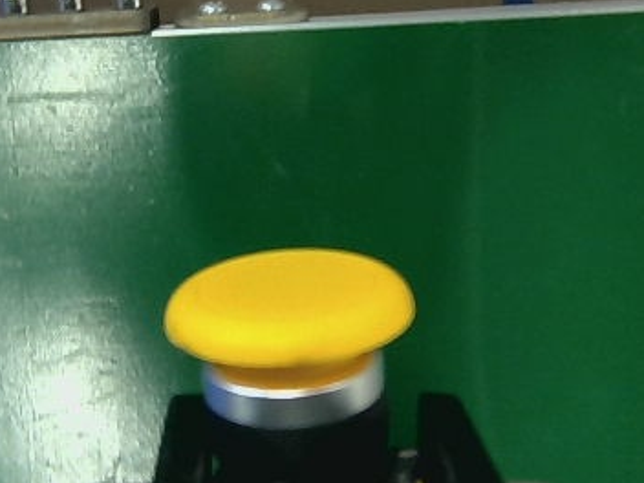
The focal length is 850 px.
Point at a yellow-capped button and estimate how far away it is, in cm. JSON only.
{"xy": [299, 310], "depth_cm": 14.2}
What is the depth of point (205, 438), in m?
0.141
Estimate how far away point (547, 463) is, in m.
0.239
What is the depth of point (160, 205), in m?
0.222
